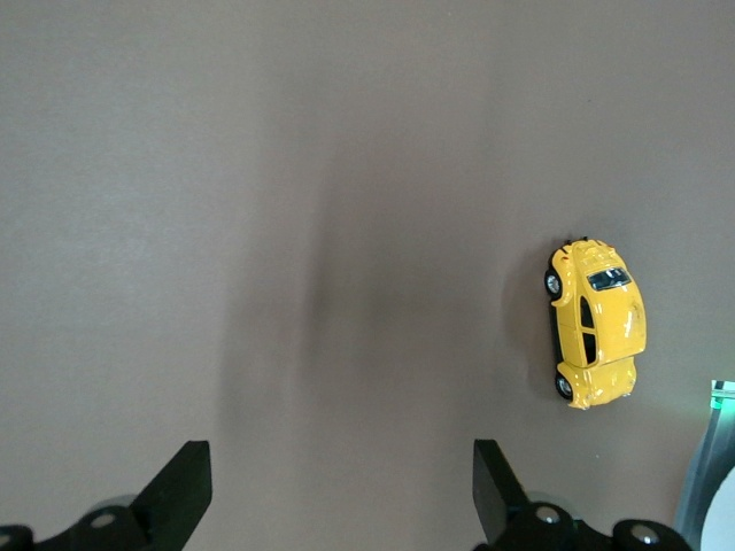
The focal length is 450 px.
Tell the distance of the fingers tips to the yellow beetle car.
(1) 8.0 cm
(2) 3.8 cm
(3) 16.7 cm
(4) 34.8 cm
-> (3) 16.7 cm
